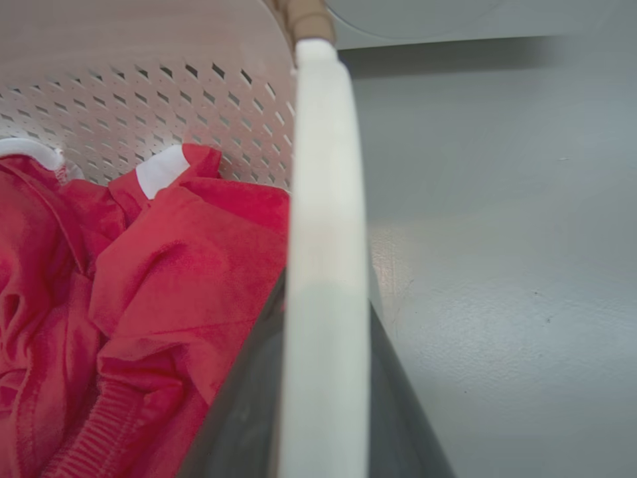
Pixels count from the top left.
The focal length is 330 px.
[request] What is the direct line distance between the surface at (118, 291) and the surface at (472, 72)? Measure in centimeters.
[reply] 25.6 centimeters.
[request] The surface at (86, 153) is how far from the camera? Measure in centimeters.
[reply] 19.5 centimeters.
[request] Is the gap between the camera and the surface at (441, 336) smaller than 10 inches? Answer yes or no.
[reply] Yes.
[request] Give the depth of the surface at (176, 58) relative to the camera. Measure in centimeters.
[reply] 14.4 centimeters.
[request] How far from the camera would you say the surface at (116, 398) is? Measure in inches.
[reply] 4.8 inches.
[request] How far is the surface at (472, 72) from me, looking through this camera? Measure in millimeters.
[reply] 235 millimeters.
